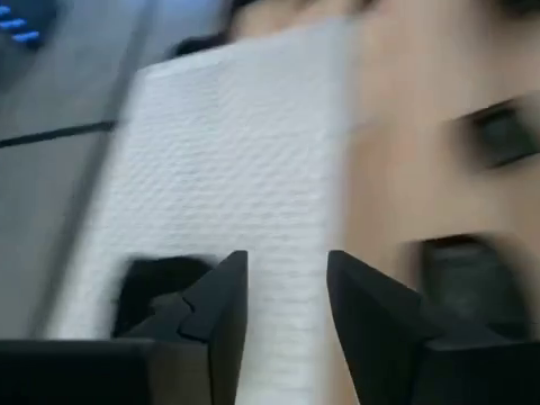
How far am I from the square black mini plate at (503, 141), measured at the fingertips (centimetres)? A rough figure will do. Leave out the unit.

32

